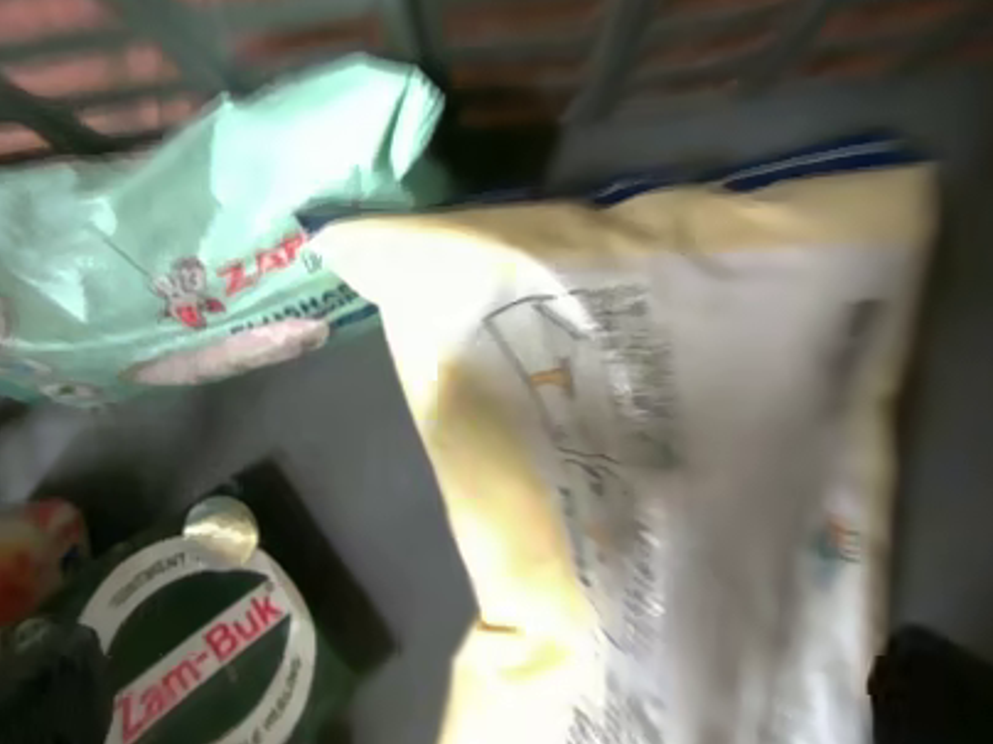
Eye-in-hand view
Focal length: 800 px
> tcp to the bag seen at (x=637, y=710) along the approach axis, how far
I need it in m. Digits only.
0.059
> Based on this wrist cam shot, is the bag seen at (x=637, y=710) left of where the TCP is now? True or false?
False
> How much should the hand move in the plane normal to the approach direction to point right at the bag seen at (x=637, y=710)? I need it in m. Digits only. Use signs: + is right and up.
[0.036, -0.072]
